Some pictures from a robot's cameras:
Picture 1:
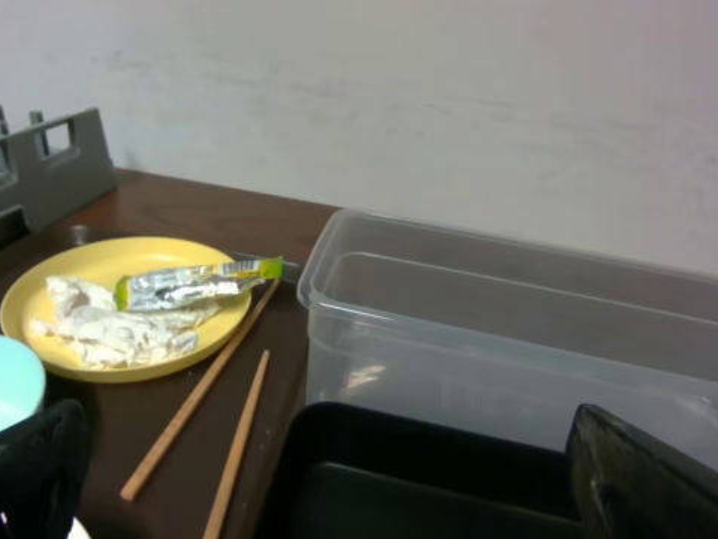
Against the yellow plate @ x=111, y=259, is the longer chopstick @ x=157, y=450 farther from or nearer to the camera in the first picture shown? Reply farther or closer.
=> closer
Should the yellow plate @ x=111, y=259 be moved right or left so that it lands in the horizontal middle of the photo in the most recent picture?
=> right
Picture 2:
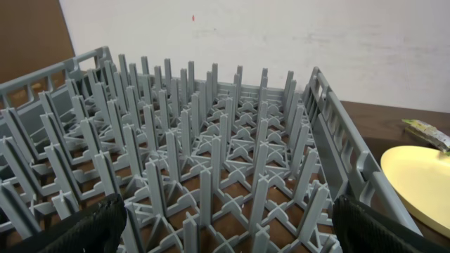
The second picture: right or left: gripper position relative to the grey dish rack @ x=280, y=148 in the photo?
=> left
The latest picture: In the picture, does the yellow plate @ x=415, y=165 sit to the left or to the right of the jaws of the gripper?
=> right
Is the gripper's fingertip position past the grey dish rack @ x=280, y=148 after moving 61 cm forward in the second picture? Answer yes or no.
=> yes
